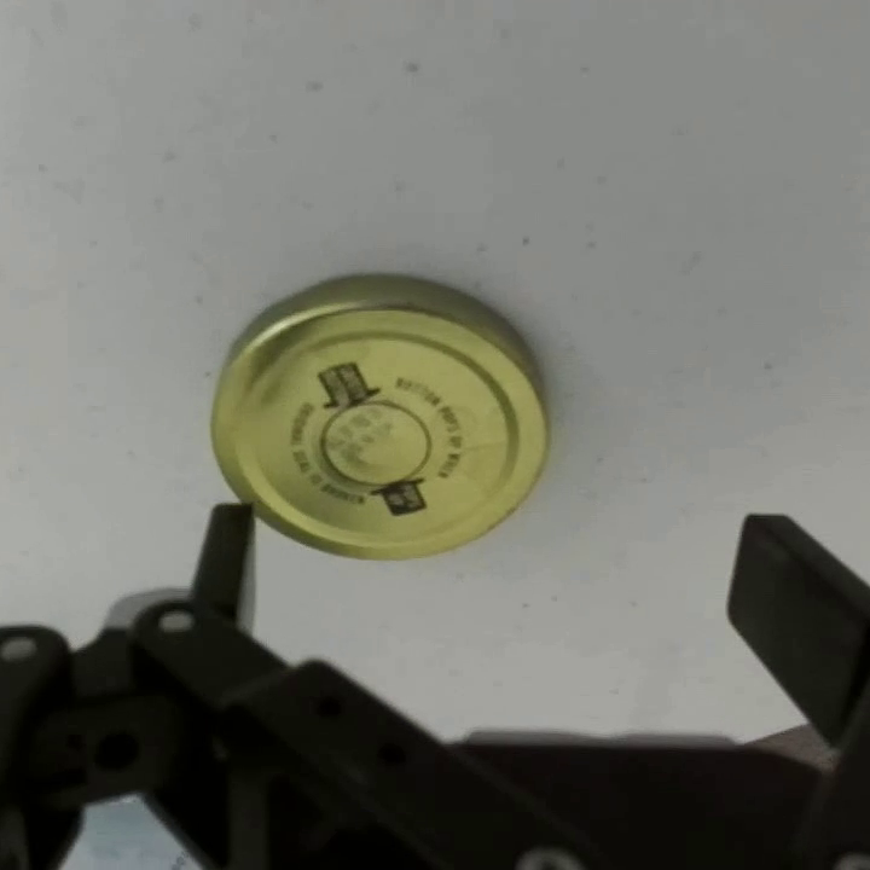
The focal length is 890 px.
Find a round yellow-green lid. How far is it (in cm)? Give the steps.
Pixel: (378, 427)
Endpoints: (213, 417), (545, 417)
Size in pixels = 545 - 213 = 332 px
True size ≈ 6.4 cm
Distance = focal length · true size / size in pixels = 890 · 6.4 / 332 = 17.2 cm
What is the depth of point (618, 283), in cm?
16.0
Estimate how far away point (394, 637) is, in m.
0.230
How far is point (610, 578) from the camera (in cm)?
21.1
